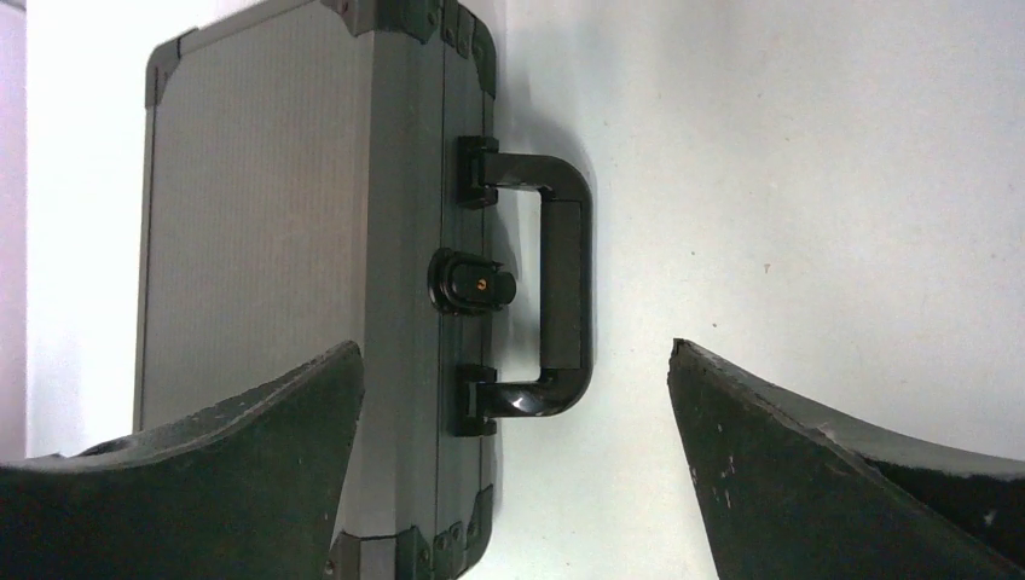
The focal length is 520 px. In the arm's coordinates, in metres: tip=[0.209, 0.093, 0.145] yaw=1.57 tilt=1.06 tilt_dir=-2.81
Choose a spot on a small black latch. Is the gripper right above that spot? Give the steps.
Small black latch: pixel (472, 284)
Going straight down, the gripper lands at: (648, 344)
Offset right in the image ≈ -0.074 m
Offset up in the image ≈ 0.030 m
Image right, in the arm's axes = (cos(yaw), sin(yaw)) = (cos(1.57), sin(1.57)) = (0.001, 1.000)
Image up, in the arm's axes = (-sin(yaw), cos(yaw)) = (-1.000, 0.001)
Move = offset right × image right + offset up × image up = -0.074 × (0.001, 1.000) + 0.030 × (-1.000, 0.001) = (-0.030, -0.074) m
Target = tip + move = (0.209, 0.093) + (-0.030, -0.074) = (0.179, 0.019) m
Length of the move = √((-0.030)² + (-0.074)²) = 0.080 m
Lined up (within 0.02 m)? 0.080 ≥ 0.02, so no
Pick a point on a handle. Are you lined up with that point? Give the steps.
Handle: pixel (496, 169)
Going straight down, the gripper lands at: (648, 344)
Offset right in the image ≈ -0.065 m
Offset up in the image ≈ 0.090 m
Image right, in the arm's axes = (cos(yaw), sin(yaw)) = (cos(1.57), sin(1.57)) = (0.001, 1.000)
Image up, in the arm's axes = (-sin(yaw), cos(yaw)) = (-1.000, 0.001)
Move = offset right × image right + offset up × image up = -0.065 × (0.001, 1.000) + 0.090 × (-1.000, 0.001) = (-0.090, -0.065) m
Target = tip + move = (0.209, 0.093) + (-0.090, -0.065) = (0.119, 0.028) m
Length of the move = √((-0.090)² + (-0.065)²) = 0.111 m
Lined up (within 0.02 m)? 0.111 ≥ 0.02, so no
